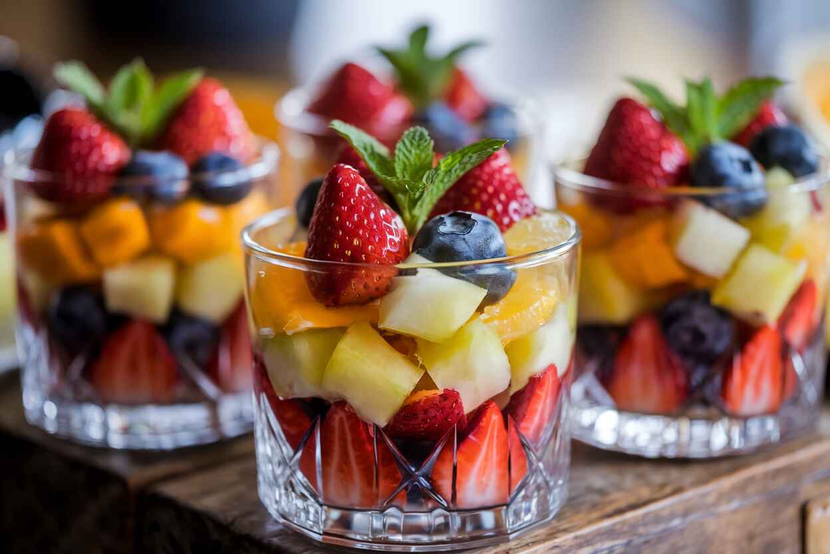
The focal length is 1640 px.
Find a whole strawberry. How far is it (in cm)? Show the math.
Location: (489, 193)
Endpoints: (441, 197), (526, 192)
Apparent size = sqrt((526 - 441)^2 + (197 - 192)^2) = 85 px
Actual size: about 2.2 cm
Distance = focal length * actual size / apparent size = 1640 * 2.2 / 85 = 42.4 cm
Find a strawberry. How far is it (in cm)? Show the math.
Location: (354, 240)
Endpoints: (347, 165), (357, 303)
Apparent size = sqrt((357 - 347)^2 + (303 - 165)^2) = 138 px
Actual size: about 3.3 cm
Distance = focal length * actual size / apparent size = 1640 * 3.3 / 138 = 39.2 cm
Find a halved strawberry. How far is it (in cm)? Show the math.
Location: (475, 463)
Endpoints: (461, 507), (495, 403)
Apparent size = sqrt((495 - 461)^2 + (507 - 403)^2) = 109 px
Actual size: about 2.7 cm
Distance = focal length * actual size / apparent size = 1640 * 2.7 / 109 = 40.6 cm
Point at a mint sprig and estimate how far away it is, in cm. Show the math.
Location: (415, 168)
Endpoints: (330, 126), (479, 163)
Apparent size = sqrt((479 - 330)^2 + (163 - 126)^2) = 154 px
Actual size: about 3.8 cm
Distance = focal length * actual size / apparent size = 1640 * 3.8 / 154 = 40.5 cm
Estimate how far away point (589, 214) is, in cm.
46.1
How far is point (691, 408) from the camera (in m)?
0.46
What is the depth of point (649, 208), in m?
0.45
